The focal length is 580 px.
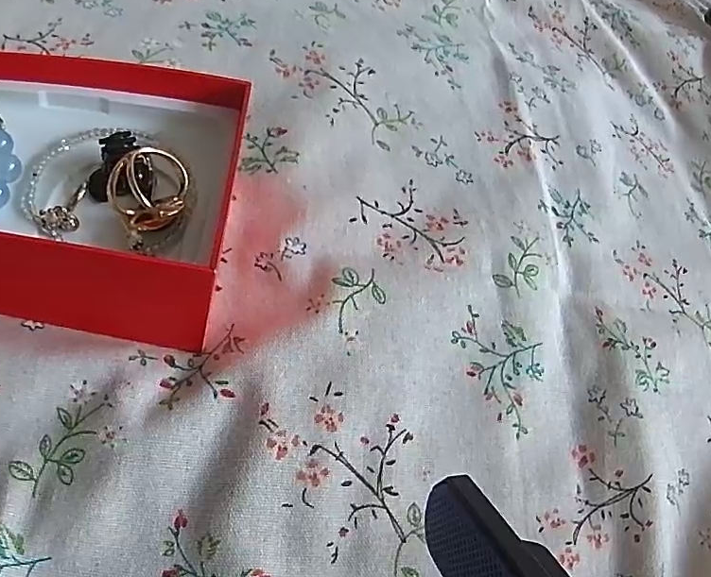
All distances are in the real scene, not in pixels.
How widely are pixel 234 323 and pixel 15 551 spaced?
12.0cm

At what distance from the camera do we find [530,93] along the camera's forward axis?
1.127 feet

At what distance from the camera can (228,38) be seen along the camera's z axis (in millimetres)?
302

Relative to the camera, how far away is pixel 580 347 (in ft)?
0.859

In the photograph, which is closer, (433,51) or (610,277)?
(610,277)

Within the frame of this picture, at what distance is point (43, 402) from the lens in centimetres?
18.3

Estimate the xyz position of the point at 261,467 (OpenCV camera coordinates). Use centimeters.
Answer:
(-3.1, 6.2, 19.2)

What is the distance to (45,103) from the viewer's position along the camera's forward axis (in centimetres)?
21.1

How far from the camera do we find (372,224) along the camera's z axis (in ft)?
0.869

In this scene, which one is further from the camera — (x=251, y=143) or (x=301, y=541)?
(x=251, y=143)

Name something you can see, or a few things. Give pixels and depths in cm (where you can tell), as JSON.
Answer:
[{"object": "red box", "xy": [15, 267], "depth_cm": 16.8}, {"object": "thin silver chain", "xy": [43, 175]}]

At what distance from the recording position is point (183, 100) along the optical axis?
0.223 m

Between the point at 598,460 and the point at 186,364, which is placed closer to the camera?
the point at 186,364

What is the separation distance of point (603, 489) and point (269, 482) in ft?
0.477

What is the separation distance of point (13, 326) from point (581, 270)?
26.5 cm

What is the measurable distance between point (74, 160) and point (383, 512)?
178 mm

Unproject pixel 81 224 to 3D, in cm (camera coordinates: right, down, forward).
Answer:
(-9.7, -2.4, 19.2)

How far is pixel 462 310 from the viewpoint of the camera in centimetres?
25.1
